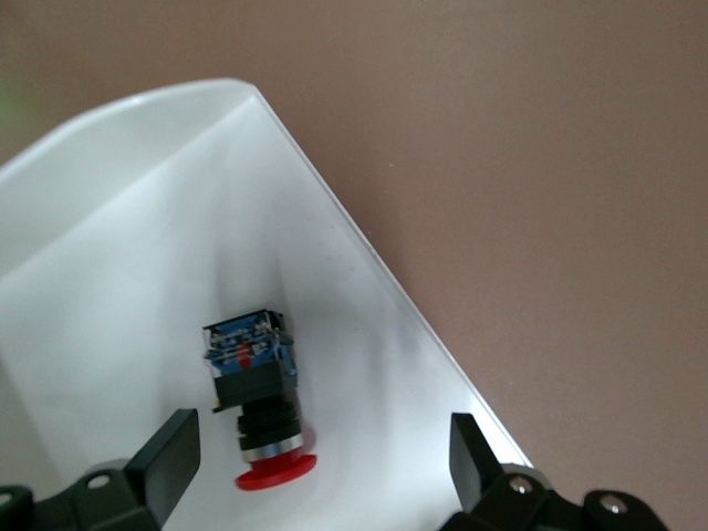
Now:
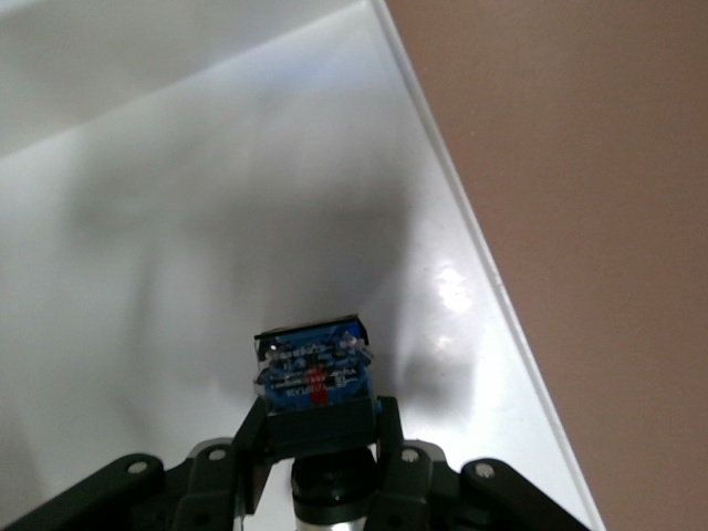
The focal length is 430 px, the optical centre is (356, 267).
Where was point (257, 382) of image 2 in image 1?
[205, 357]
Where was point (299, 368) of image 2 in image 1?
[231, 345]
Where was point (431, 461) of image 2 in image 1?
on the gripper
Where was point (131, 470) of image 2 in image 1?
on the gripper
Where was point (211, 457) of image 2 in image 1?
on the gripper
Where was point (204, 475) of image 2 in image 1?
on the gripper
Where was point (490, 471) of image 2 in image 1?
on the gripper
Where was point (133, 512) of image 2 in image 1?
on the gripper
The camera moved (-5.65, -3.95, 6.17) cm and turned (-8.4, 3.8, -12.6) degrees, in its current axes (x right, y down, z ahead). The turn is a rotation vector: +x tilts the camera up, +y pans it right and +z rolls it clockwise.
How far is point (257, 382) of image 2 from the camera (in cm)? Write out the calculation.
Match in image 1: (205, 357)
Lens distortion: small
Without the rotation = (205, 357) rotated by (8.4, -3.8, 12.6) degrees = (165, 256)
Parallax in y = 256 − 382 = -126 px
Pixels from centre = 256 − 267 = -11 px
Depth = (focal length × move down − pixels from centre × move ahead) / parallax = (430 × (-3.95) − (-11) × 6.17) / (-126) = (-1698.5 − (-67.87)) / (-126) = -1630.63 / (-126) = 12.9 cm
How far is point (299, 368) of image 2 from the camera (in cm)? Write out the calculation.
Match in image 1: (231, 345)
Lens distortion: small
Without the rotation = (231, 345) rotated by (8.4, -3.8, 12.6) degrees = (194, 250)
Parallax in y = 250 − 368 = -118 px
Pixels from centre = 250 − 267 = -17 px
Depth = (focal length × move down − pixels from centre × move ahead) / parallax = (430 × (-3.95) − (-17) × 6.17) / (-118) = (-1698.5 − (-104.89)) / (-118) = -1593.61 / (-118) = 13.5 cm
